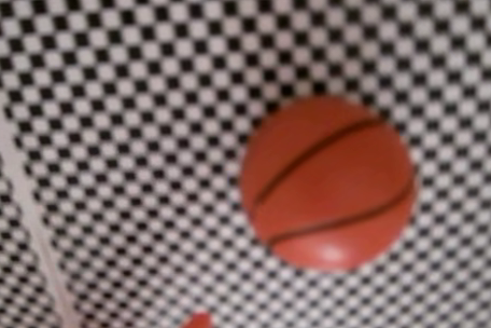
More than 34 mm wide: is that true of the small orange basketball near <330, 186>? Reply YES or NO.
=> YES
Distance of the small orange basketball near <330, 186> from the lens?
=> ~11 cm
